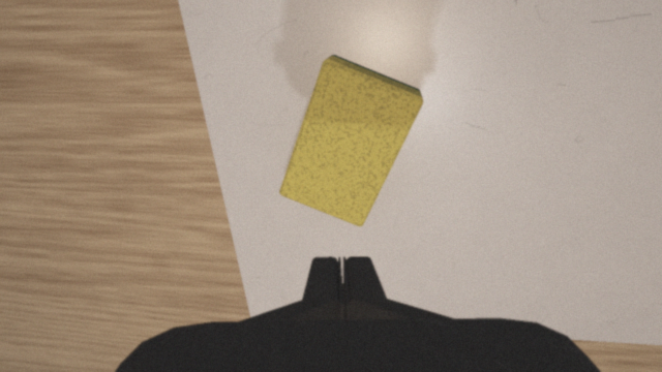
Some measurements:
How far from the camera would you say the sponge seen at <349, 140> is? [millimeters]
The camera is 212 millimeters from the sponge seen at <349, 140>.
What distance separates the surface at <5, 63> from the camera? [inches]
The surface at <5, 63> sits about 10.1 inches away.
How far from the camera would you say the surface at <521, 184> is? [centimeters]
About 23.5 centimeters.
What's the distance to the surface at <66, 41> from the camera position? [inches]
It's roughly 9.5 inches from the lens.
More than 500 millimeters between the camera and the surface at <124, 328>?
no
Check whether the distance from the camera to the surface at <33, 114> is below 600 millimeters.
yes
